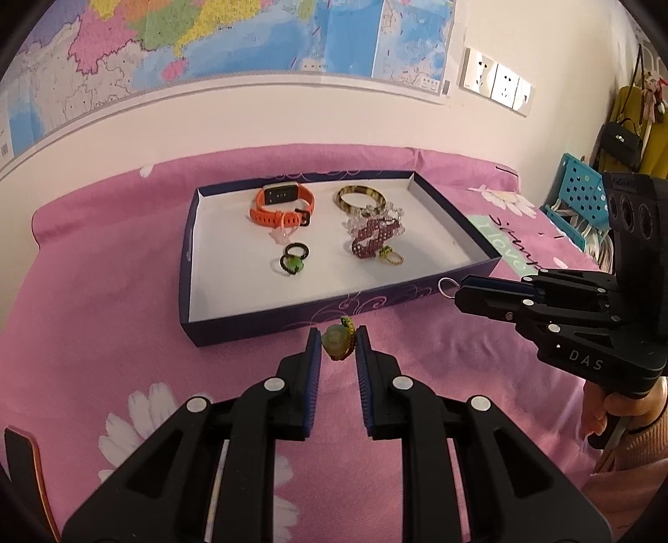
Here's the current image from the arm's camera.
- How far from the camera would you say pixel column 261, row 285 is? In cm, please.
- 20.8 centimeters
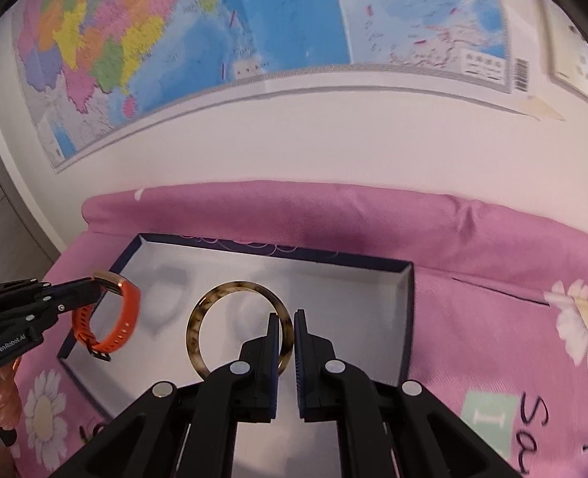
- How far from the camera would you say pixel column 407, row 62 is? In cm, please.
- 14.0 centimeters
